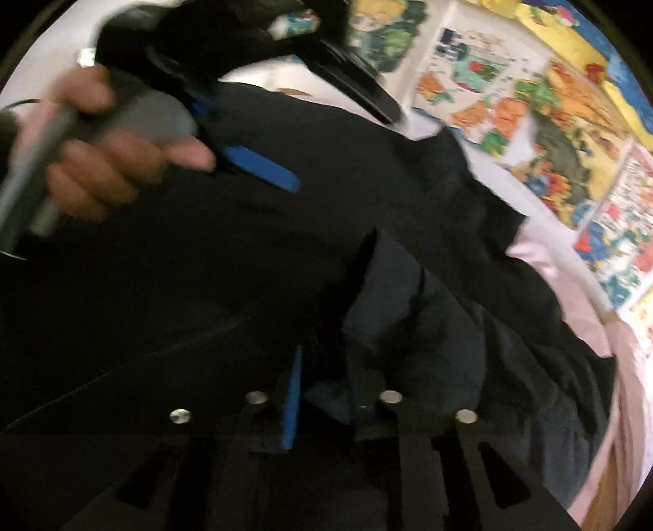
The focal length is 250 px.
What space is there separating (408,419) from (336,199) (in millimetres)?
214

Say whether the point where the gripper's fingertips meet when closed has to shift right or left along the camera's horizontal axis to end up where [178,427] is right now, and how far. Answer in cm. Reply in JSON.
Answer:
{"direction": "left", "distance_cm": 4.5}

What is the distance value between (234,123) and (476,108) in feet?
1.722

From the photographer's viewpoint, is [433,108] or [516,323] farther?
[433,108]

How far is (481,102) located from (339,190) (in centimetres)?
48.2

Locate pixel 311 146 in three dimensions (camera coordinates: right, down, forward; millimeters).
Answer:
(-12, -166, 270)

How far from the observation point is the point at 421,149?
1.056ft

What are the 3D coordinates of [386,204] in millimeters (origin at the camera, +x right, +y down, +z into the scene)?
(73, -90, 266)

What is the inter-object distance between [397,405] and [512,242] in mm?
363

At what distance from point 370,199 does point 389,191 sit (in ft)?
0.138

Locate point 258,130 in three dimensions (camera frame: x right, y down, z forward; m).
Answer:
(-0.076, -0.182, 0.250)

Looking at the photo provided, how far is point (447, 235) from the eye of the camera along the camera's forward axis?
0.917 ft

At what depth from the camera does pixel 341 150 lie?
11.21 inches

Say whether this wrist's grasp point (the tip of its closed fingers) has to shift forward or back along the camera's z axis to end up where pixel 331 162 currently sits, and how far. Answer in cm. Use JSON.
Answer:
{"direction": "forward", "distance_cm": 13.7}

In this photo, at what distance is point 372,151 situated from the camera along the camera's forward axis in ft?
1.010

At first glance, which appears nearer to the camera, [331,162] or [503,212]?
[331,162]

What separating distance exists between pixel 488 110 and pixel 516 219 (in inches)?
12.25

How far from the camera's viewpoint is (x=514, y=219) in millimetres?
293

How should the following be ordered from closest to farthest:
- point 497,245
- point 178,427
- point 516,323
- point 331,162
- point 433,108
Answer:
point 178,427 < point 516,323 < point 331,162 < point 497,245 < point 433,108

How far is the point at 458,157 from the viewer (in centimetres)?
31.5

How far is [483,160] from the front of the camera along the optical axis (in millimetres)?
446

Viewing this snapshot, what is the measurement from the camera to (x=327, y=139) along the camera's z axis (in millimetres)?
287

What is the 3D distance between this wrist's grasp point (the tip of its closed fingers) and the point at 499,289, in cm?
23.4

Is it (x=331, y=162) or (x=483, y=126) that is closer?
(x=331, y=162)

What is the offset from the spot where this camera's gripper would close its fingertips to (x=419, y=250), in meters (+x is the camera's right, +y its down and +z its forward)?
(0.099, -0.070, 0.112)

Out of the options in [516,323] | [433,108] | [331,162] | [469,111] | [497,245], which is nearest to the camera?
[516,323]

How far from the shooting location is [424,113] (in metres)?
0.470
